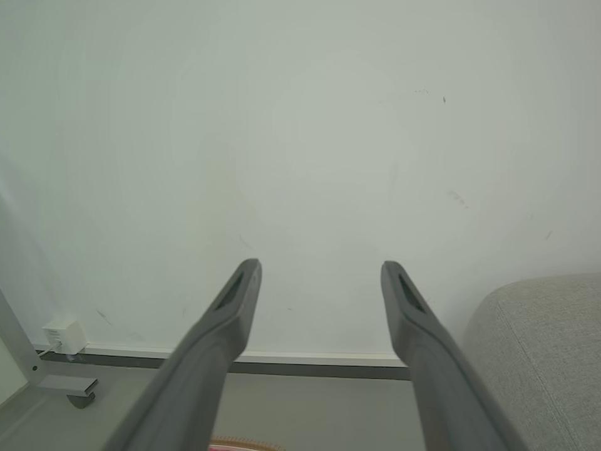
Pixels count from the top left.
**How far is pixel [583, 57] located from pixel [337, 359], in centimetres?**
70.5 cm.

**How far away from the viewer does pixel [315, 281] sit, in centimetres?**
63.1 cm.

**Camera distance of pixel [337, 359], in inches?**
26.9 in.

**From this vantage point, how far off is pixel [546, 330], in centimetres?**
31.2 cm.

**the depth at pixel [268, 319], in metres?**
0.694 m.

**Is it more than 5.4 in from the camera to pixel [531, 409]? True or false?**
True.

